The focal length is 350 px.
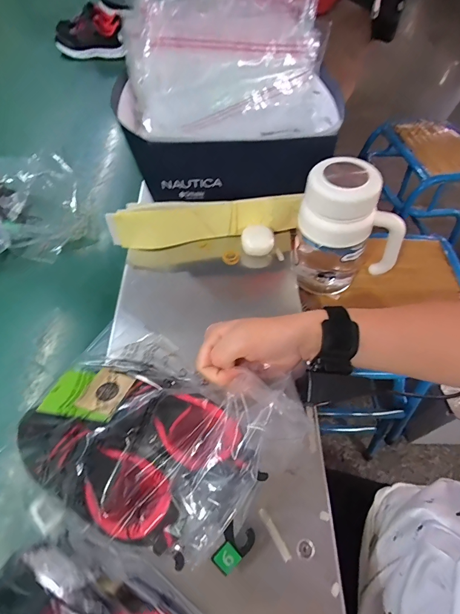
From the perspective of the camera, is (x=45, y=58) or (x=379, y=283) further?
(x=45, y=58)

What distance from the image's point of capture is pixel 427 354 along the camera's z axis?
0.341 meters

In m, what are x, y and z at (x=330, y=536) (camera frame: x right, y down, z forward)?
(0.092, 0.210, 0.324)

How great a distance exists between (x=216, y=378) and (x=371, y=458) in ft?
2.803

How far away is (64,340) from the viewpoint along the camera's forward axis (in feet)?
2.090

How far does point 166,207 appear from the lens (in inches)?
19.53

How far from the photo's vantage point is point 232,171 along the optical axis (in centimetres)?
47.4

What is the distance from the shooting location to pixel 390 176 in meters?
1.392

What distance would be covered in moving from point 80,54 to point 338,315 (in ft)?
3.098

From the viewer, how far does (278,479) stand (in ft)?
1.145

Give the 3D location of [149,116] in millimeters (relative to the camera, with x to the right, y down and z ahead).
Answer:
(-134, -316, 585)

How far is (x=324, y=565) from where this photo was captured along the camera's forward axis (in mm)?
316

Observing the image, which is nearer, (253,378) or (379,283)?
(253,378)

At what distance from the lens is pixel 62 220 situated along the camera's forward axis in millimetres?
560

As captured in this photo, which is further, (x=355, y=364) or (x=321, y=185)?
(x=321, y=185)

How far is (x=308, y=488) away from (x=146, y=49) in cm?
64.7

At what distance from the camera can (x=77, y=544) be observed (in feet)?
0.874

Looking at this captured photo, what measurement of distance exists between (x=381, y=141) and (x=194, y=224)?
0.879 metres

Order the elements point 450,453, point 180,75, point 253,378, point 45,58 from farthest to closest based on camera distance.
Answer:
1. point 450,453
2. point 45,58
3. point 180,75
4. point 253,378

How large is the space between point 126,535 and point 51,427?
0.374 feet

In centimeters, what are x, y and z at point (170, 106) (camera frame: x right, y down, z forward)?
(-9.9, -33.1, 58.3)

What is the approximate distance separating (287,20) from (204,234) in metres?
0.375

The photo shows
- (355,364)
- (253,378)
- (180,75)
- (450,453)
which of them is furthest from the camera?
(450,453)
